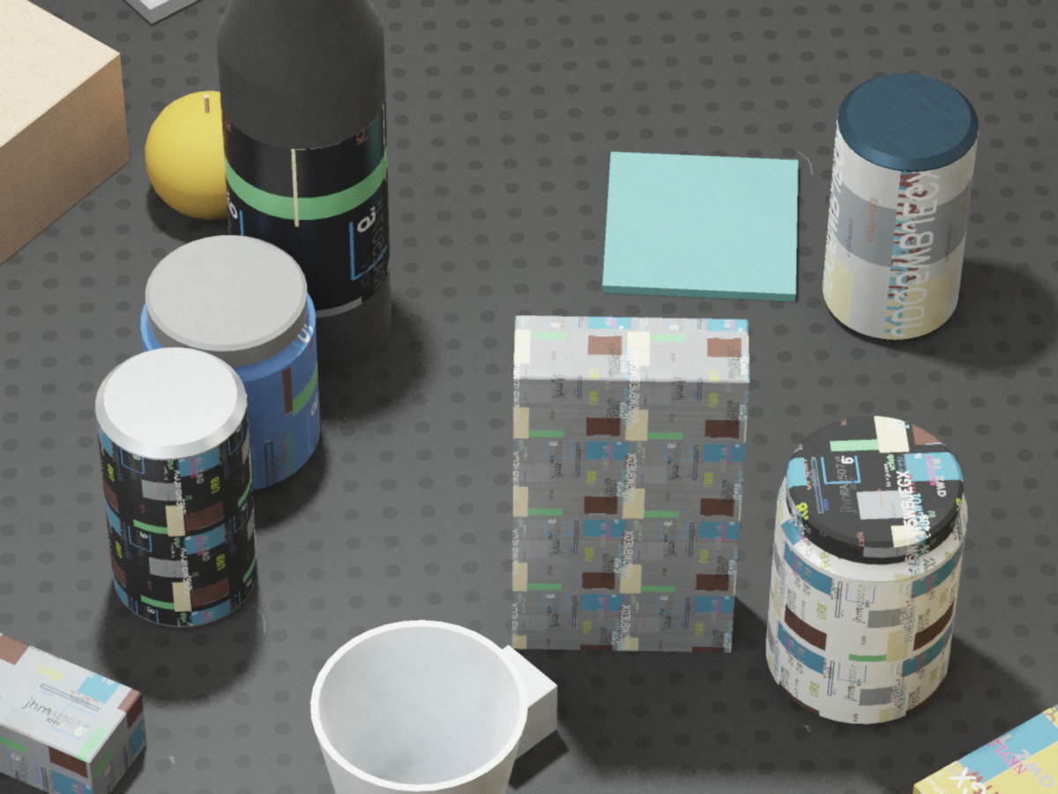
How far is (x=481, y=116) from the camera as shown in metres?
2.071

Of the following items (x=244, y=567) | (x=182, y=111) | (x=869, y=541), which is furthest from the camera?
(x=182, y=111)

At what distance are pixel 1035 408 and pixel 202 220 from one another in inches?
16.65

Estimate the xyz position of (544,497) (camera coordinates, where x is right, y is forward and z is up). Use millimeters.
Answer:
(7, 1757, -43)

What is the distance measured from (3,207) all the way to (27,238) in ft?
0.112

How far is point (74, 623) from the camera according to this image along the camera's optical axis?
1842mm

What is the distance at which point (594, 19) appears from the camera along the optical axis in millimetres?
2122

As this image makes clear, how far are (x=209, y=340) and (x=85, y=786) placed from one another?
211 millimetres

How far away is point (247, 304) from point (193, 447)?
0.109 metres

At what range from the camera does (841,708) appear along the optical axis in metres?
1.793

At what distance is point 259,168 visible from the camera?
185.4cm

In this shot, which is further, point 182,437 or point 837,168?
point 837,168

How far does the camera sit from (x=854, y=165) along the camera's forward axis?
6.205ft

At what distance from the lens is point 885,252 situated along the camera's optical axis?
191.8 centimetres

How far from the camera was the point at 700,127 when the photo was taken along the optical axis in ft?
6.782

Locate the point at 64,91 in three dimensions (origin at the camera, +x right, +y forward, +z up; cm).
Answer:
(-22.6, 197.3, 14.9)

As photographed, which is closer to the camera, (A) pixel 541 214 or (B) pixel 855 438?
(B) pixel 855 438

